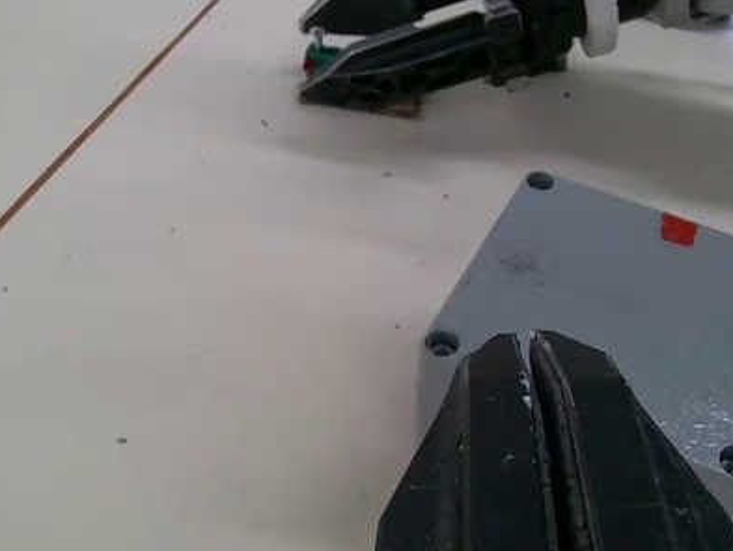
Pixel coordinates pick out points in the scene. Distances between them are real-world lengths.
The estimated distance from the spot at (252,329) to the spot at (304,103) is 116 millimeters.
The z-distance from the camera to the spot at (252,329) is 233 millimeters.
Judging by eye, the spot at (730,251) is 178 millimeters from the camera.
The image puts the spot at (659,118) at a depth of 305 millimeters.
